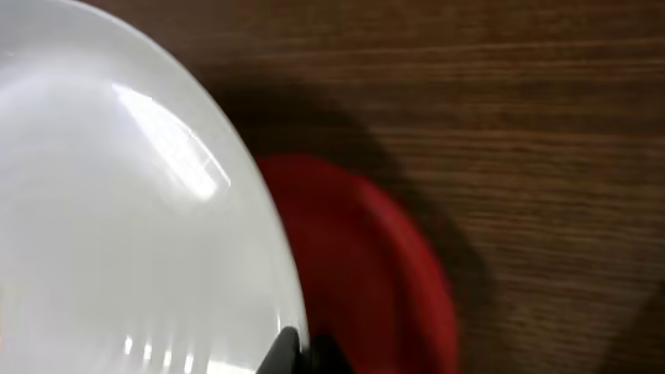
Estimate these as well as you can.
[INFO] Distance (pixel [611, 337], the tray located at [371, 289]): 60 millimeters
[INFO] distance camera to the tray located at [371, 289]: 115 millimeters
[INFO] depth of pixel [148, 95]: 119 millimeters
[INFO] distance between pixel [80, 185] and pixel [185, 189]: 39 millimeters
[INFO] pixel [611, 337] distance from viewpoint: 102 millimeters
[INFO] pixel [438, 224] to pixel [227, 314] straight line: 65 millimeters
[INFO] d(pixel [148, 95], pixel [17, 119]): 54 millimeters
